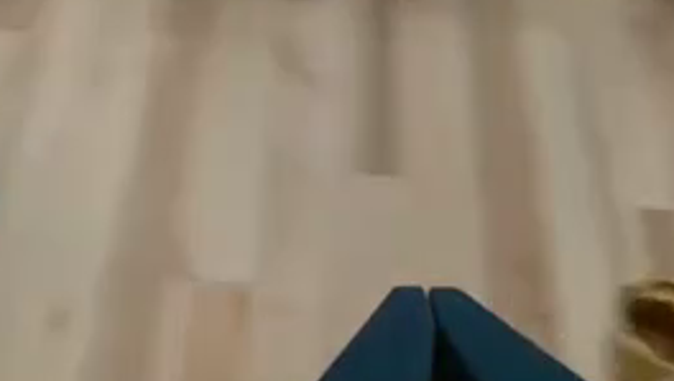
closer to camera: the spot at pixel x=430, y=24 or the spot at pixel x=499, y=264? The spot at pixel x=499, y=264.
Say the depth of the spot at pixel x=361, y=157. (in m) 0.541 meters.
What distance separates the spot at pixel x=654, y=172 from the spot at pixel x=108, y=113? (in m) 0.365 meters.
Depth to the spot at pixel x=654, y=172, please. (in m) 0.548 meters.
